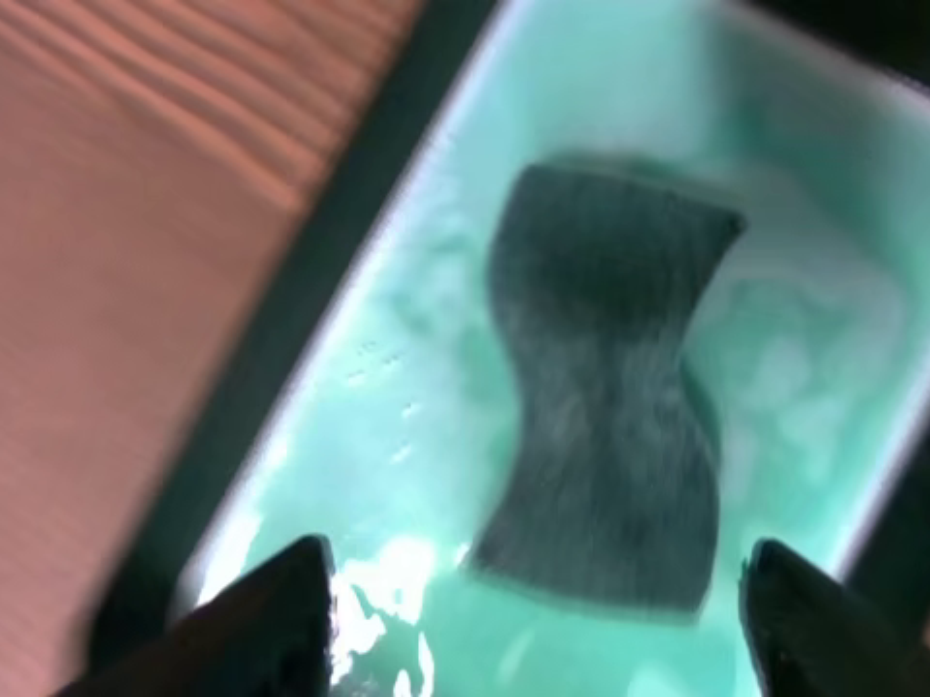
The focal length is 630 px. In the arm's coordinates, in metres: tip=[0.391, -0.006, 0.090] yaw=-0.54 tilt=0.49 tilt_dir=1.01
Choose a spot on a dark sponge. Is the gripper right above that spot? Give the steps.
Dark sponge: pixel (615, 436)
Spot straight below the gripper: (532, 488)
Gap right in the picture ≈ 0.021 m
Gap up in the picture ≈ 0.014 m
Picture right, in the arm's axes = (cos(yaw), sin(yaw)) = (cos(-0.54), sin(-0.54)) = (0.858, -0.514)
Picture up, in the arm's axes = (-sin(yaw), cos(yaw)) = (0.514, 0.858)
Move = gap right * picture right + gap up * picture up = 0.021 * (0.858, -0.514) + 0.014 * (0.514, 0.858) = (0.025, 0.001) m
New position = tip + move = (0.391, -0.006) + (0.025, 0.001) = (0.416, -0.005) m
Length of the move = sqrt(0.025^2 + 0.001^2) = 0.025 m
Lined up (within 0.02 m)? 0.025 >= 0.02, so no
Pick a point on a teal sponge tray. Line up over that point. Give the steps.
Teal sponge tray: pixel (400, 291)
Spot straight below the gripper: (532, 488)
Gap right in the picture ≈ -0.041 m
Gap up in the picture ≈ 0.055 m
Picture right, in the arm's axes = (cos(yaw), sin(yaw)) = (cos(-0.54), sin(-0.54)) = (0.858, -0.514)
Picture up, in the arm's axes = (-sin(yaw), cos(yaw)) = (0.514, 0.858)
Move = gap right * picture right + gap up * picture up = -0.041 * (0.858, -0.514) + 0.055 * (0.514, 0.858) = (-0.007, 0.068) m
New position = tip + move = (0.391, -0.006) + (-0.007, 0.068) = (0.384, 0.062) m
Length of the move = sqrt((-0.007)^2 + 0.068^2) = 0.068 m
Lined up already (within 0.02 m)? 0.068 >= 0.02, so no
